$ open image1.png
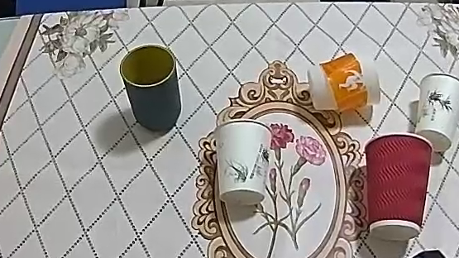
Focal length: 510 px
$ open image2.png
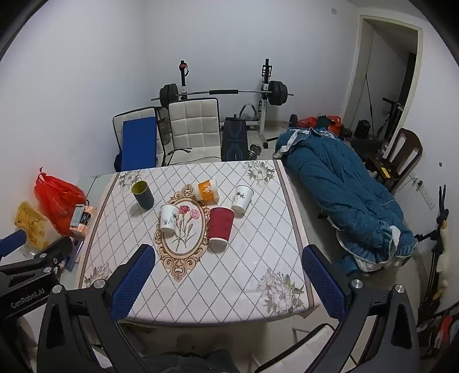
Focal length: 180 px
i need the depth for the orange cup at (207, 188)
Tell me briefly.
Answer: Depth: 67 cm.
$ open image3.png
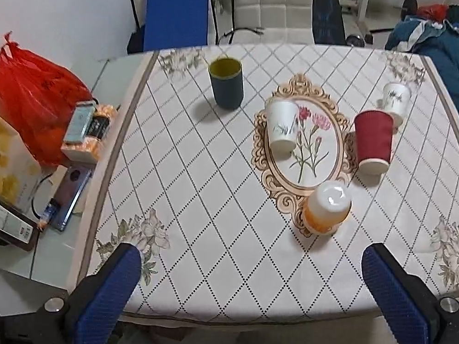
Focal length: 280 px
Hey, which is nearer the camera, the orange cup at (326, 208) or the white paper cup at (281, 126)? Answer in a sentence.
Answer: The orange cup is closest.
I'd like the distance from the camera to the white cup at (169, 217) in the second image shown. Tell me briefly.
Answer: 59 cm.
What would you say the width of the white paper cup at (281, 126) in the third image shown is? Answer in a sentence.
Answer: I'd estimate 6 cm.
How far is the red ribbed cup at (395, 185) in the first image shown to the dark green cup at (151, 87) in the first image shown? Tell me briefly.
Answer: Looks like 32 cm.
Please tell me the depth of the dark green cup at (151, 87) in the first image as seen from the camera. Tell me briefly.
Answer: Somewhere near 62 cm.
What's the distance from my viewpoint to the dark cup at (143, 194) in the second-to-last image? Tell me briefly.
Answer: 62 cm from the camera.
